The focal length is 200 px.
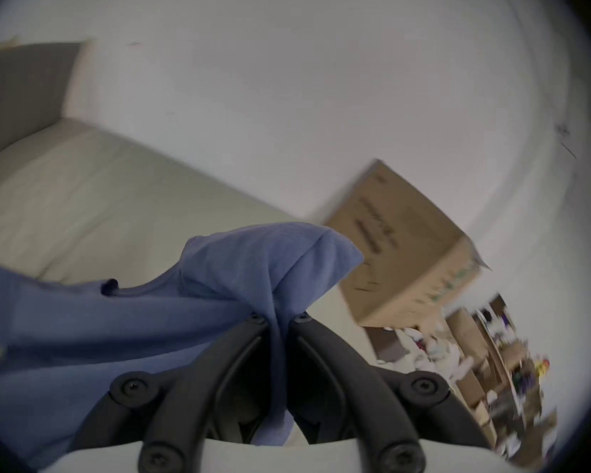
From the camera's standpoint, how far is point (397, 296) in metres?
0.639

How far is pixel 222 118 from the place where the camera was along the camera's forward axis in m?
0.683

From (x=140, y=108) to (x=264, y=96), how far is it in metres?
0.522

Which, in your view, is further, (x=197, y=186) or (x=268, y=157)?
(x=268, y=157)

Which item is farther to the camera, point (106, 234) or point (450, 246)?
point (450, 246)

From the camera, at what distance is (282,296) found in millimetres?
109

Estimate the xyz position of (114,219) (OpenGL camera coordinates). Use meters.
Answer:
(-0.453, 0.035, -0.371)

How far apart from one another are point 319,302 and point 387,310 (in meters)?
0.276

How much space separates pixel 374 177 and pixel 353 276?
1.515 feet

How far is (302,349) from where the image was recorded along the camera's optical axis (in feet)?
0.261

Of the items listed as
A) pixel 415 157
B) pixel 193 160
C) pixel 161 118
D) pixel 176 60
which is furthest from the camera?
pixel 415 157

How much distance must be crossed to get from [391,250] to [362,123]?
0.592 meters

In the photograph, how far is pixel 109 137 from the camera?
0.526 m

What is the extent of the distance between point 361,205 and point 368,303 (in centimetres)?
43.5

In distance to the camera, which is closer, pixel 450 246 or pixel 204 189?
pixel 450 246

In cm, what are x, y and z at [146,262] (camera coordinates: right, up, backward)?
(-33.4, -6.4, -37.5)

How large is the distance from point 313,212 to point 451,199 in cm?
121.3

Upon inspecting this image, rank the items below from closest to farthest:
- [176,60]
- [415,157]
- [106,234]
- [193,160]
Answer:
[106,234] → [176,60] → [193,160] → [415,157]

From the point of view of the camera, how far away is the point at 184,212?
0.565m

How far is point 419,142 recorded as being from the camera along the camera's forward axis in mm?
937

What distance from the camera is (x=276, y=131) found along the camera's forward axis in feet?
2.544

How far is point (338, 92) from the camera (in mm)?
703

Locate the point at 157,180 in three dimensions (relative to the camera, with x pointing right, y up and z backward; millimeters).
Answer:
(-475, 187, -572)
